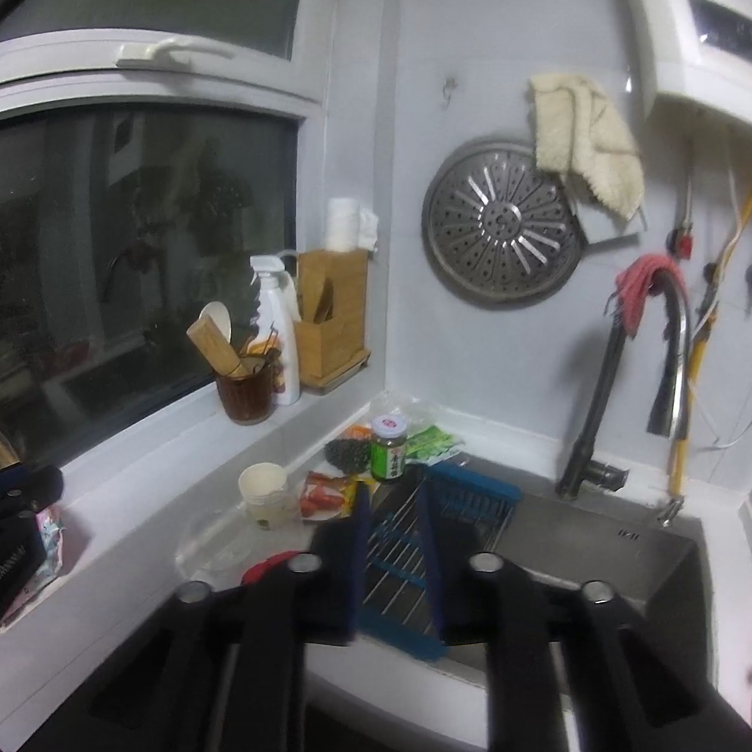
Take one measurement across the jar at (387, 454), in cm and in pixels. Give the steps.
True span ≈ 11.7 cm
Edge pixels: (387, 481), (389, 415)
Apparent span = √((389 - 387)² + (481 - 415)²) = 66 px
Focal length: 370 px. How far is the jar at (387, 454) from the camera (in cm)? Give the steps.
Distance from the camera = focal length × true span / apparent span = 370 × 11.7 / 66 = 65.6 cm
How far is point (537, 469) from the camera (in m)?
0.693
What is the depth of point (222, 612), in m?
0.068
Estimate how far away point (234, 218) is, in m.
0.556
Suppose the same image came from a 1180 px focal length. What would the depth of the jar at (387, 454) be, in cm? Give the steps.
Distance from the camera = focal length × true span / apparent span = 1180 × 11.7 / 66 = 209.2 cm
